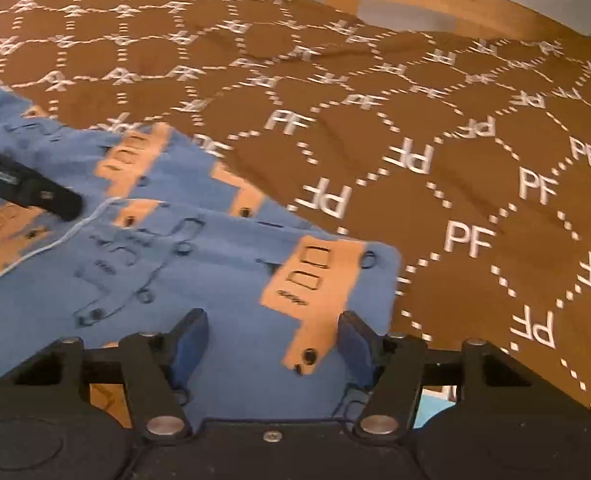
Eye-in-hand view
The direct distance between the surface at 176,138 and the pants @ 191,257 works out to 11.7cm.
The depth of the pants @ 191,257 is 19.4cm.
Between the surface at 94,285 and the surface at 465,99, the one more in the foreground is the surface at 94,285.
Along the optical axis, the surface at 152,195 is offset behind the surface at 324,258 by 3.3cm.
The surface at 94,285 and the surface at 465,99 are 32.2cm apart.
In the real scene, the surface at 546,298 and the surface at 152,195 are separated by 26.1cm, point to point.
Of the surface at 176,138 and the surface at 546,298, the camera is closer to the surface at 546,298.
